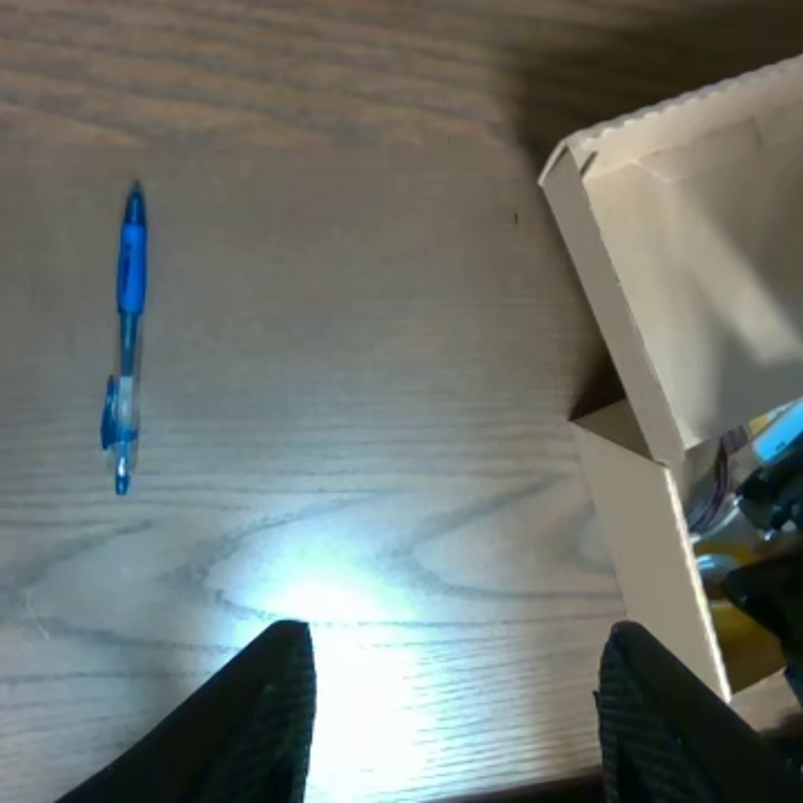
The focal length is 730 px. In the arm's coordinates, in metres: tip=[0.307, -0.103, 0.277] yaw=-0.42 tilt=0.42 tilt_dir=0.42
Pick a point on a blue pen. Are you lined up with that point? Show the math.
Blue pen: pixel (121, 400)
Where the gripper would land: (287, 385)
Gap right in the image ≈ -0.078 m
Gap up in the image ≈ -0.004 m
Image right, in the arm's axes = (cos(yaw), sin(yaw)) = (cos(-0.42), sin(-0.42)) = (0.913, -0.408)
Image up, in the arm's axes = (-sin(yaw), cos(yaw)) = (0.408, 0.913)
Move = gap right · image right + gap up · image up = -0.078 · (0.913, -0.408) + (-0.004) · (0.408, 0.913) = (-0.073, 0.028) m
Goal = tip + move = (0.307, -0.103) + (-0.073, 0.028) = (0.234, -0.075) m
Length of the move = √((-0.073)² + 0.028²) = 0.078 m
Lined up (within 0.02 m)? 0.078 ≥ 0.02, so no
